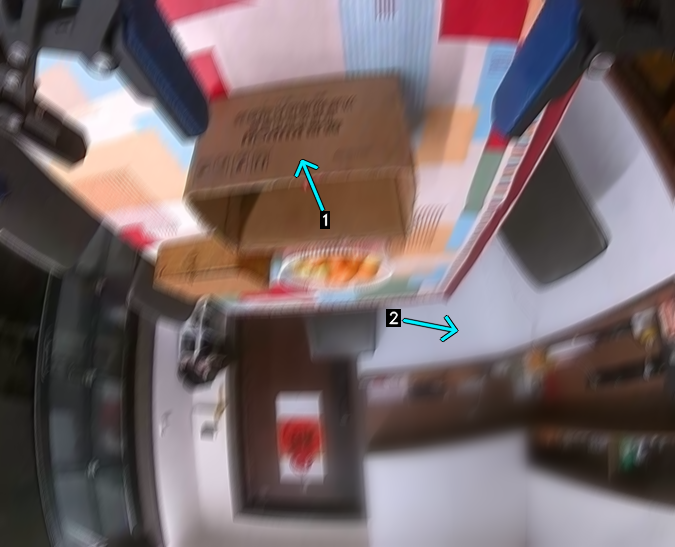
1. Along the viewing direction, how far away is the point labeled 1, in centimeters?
I'd say 30.7 centimetres.
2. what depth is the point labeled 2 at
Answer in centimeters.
Depth: 204.2 centimetres.
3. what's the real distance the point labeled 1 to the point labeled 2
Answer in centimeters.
Estimated: 195.1 centimetres.
